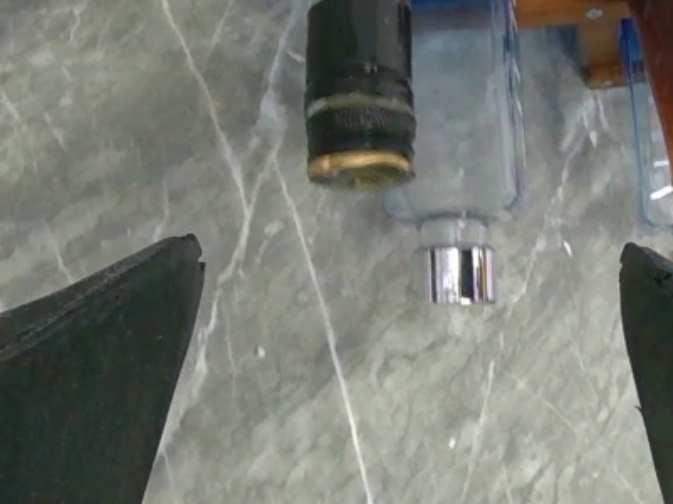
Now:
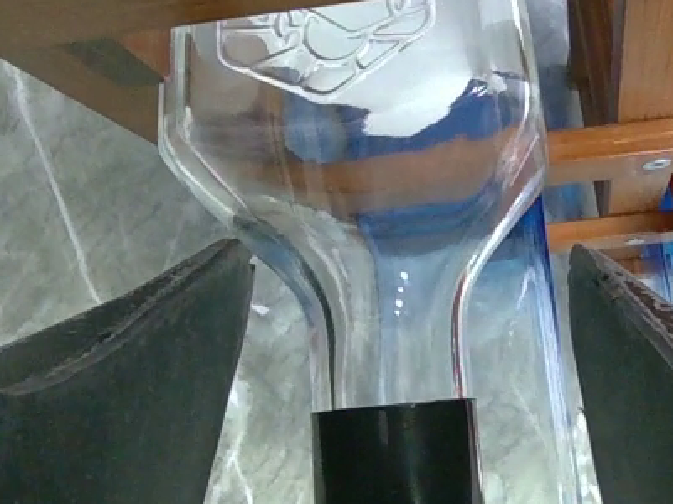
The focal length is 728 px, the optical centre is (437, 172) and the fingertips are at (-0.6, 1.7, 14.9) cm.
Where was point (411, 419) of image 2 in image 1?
[364, 3]
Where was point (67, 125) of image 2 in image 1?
out of view
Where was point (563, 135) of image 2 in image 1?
out of view
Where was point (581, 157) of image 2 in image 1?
out of view
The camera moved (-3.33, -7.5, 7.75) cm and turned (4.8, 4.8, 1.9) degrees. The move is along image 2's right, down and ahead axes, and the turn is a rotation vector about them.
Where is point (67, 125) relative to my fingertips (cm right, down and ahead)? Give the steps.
Same point in image 1: out of view, so can't triangulate
Depth ~ 24.9 cm
Right of the camera = (x - centre x) * depth / focal length = (67 - 437) * 24.9 / 728 = -12.7 cm
Down from the camera = (y - centre y) * depth / focal length = (125 - 172) * 24.9 / 728 = -1.6 cm
Offset = (right, down, depth) - fingertips = (-12.7, -1.6, 24.9) - (-0.6, 1.7, 14.9) = (-12.1, -3.3, 10.0) cm
Between the fingers? no
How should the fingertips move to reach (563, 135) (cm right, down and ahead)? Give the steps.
Same point in image 1: out of view, so can't triangulate
Depth ~ 17.8 cm
Right of the camera = (x - centre x) * depth / focal length = (563 - 437) * 17.8 / 728 = 3.1 cm
Down from the camera = (y - centre y) * depth / focal length = (135 - 172) * 17.8 / 728 = -0.9 cm
Offset = (right, down, depth) - fingertips = (3.1, -0.9, 17.8) - (-0.6, 1.7, 14.9) = (3.7, -2.6, 2.9) cm
Between the fingers? no
